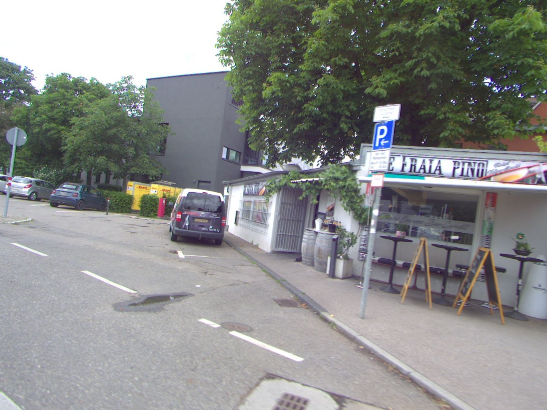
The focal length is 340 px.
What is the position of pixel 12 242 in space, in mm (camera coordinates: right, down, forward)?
(-5950, 823, 7915)

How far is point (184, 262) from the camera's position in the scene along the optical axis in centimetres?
815

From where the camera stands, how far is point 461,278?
7.21 metres

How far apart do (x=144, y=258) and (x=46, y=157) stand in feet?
87.5

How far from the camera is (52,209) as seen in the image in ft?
60.4

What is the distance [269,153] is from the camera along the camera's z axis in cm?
1824

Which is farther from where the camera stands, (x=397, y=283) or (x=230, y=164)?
(x=230, y=164)

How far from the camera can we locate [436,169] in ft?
25.5

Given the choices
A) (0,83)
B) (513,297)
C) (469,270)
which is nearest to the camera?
(469,270)

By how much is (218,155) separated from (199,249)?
17731mm

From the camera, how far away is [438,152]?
7786mm

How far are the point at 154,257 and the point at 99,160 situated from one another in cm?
1614

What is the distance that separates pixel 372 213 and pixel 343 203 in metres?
0.96

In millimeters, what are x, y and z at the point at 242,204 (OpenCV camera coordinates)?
(-1380, -16, 15140)

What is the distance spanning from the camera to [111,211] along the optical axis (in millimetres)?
23228

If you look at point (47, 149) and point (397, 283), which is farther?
point (47, 149)

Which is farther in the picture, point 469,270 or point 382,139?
point 469,270

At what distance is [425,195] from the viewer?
8159 millimetres

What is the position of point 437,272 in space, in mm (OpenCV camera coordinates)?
(3689, 1464, 7401)

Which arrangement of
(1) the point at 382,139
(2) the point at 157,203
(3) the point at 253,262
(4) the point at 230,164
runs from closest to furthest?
(1) the point at 382,139 → (3) the point at 253,262 → (2) the point at 157,203 → (4) the point at 230,164

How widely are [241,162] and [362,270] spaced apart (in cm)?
2311

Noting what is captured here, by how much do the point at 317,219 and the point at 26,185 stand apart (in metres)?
21.2

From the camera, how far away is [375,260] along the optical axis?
27.3 feet
